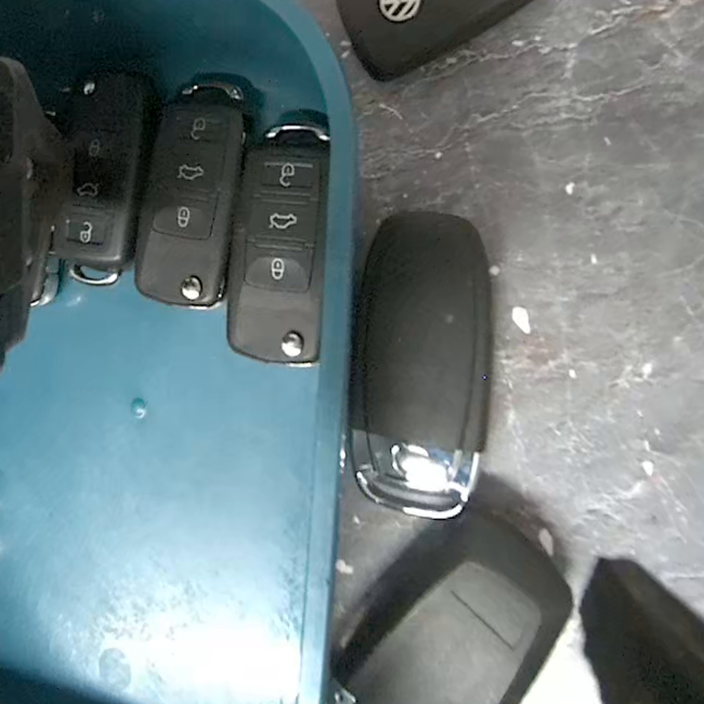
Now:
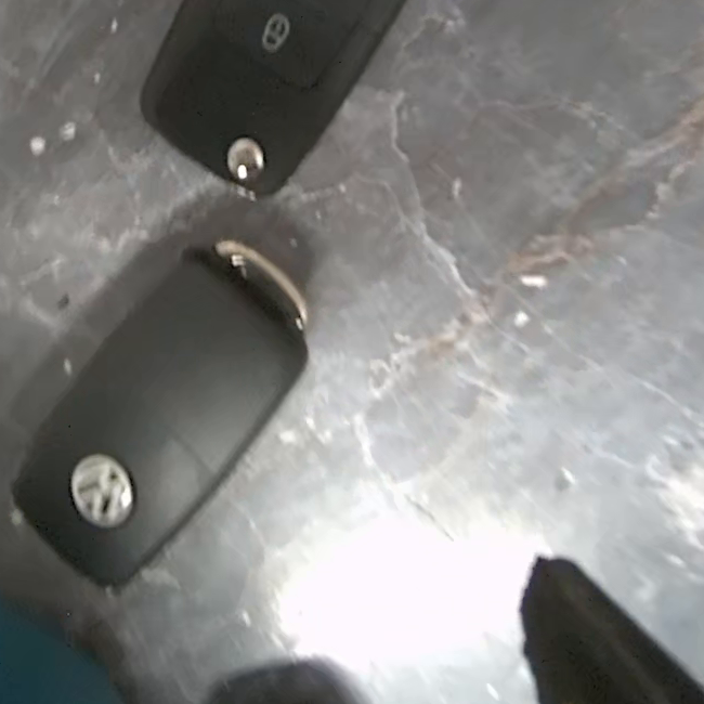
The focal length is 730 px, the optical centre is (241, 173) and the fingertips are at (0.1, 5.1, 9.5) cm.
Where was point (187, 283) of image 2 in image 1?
out of view
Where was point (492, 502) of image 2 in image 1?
[645, 127]
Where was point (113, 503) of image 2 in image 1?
[405, 8]
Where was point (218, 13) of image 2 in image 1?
out of view
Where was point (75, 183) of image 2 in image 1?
out of view
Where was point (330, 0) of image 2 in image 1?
out of view
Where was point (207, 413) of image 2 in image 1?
out of view
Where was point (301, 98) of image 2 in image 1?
out of view
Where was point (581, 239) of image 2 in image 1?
out of view
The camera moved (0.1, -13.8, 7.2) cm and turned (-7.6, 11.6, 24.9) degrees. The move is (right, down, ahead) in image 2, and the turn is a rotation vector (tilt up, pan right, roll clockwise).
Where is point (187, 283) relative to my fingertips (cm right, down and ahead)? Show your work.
Match in image 1: out of view, so can't triangulate
Estimated depth ≈ 13.7 cm
Right of the camera ≈ -1.0 cm
Down from the camera ≈ 1.9 cm
From the fingertips = (right, down, depth) - fingertips = (-1.0, 1.9, 13.7) - (0.1, 5.1, 9.5) = (-1.1, -3.2, 4.2) cm
Between the fingers? no
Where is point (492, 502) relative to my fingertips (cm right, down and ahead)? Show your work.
Match in image 1: (645, 127)
Lens distortion: small
Corrected for the turn = (645, 127) rotated by (7.6, -11.6, -24.9) degrees = (410, -90)
Disparity in y = -90 - 502 = -592 px
Pixels from centre = -90 - 173 = -263 px
Depth = (focal length · move down - pixels from centre · move ahead) / disparity = (730 · (-13.8) - (-263) · 7.2) / (-592) = (-10074 - (-1893.6)) / (-592) = -8180.4 / (-592) = 13.8 cm
Right of the camera ≈ 4.8 cm
Down from the camera ≈ 5.8 cm
From the fingertips = (right, down, depth) - fingertips = (4.8, 5.8, 13.8) - (0.1, 5.1, 9.5) = (4.7, 0.7, 4.3) cm
Between the fingers? no
